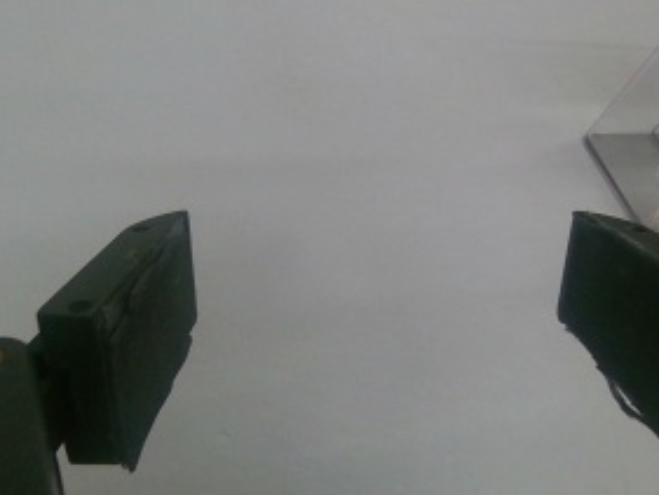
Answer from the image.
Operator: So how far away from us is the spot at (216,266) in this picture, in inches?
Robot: Approximately 6.5 inches.
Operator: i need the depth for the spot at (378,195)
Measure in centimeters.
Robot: It's 19.6 centimeters away.
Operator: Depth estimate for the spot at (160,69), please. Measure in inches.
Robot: That's 8.3 inches.
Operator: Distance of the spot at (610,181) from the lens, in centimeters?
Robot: Roughly 22.6 centimeters.
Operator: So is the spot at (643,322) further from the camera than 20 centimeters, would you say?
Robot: no
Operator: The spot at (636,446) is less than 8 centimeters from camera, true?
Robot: no
